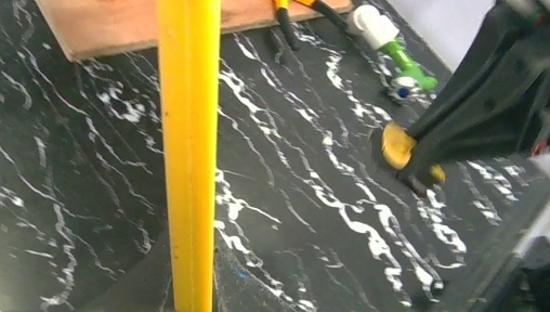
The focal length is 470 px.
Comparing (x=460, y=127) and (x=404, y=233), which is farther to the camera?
(x=404, y=233)

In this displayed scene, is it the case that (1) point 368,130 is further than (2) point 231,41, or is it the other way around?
(1) point 368,130

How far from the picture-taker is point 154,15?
489mm

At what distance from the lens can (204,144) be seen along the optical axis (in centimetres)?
5.8

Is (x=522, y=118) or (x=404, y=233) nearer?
(x=522, y=118)

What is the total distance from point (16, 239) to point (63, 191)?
54 millimetres

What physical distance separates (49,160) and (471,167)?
1.763 feet

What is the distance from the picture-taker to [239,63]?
0.537 metres

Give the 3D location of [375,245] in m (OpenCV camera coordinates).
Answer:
(0.101, 0.092, 0.499)

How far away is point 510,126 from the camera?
0.327 metres

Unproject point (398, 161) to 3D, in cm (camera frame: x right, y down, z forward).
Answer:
(8.4, 0.5, 34.0)

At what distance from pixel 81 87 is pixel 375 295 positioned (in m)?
0.340

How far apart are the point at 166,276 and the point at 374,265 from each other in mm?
414

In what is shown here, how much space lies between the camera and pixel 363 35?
67.4 cm

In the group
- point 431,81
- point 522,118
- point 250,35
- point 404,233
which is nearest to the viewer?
point 522,118

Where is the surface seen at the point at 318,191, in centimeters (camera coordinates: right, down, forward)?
(4.3, 3.7, 49.7)

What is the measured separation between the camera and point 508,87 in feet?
0.976

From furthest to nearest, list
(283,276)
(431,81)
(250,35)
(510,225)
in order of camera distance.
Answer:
(431,81), (510,225), (250,35), (283,276)

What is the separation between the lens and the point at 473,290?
1.777 feet

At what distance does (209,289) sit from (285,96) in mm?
472

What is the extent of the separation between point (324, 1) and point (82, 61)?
1.218 feet

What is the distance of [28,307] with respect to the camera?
0.968 feet

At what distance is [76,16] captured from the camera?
43.5cm
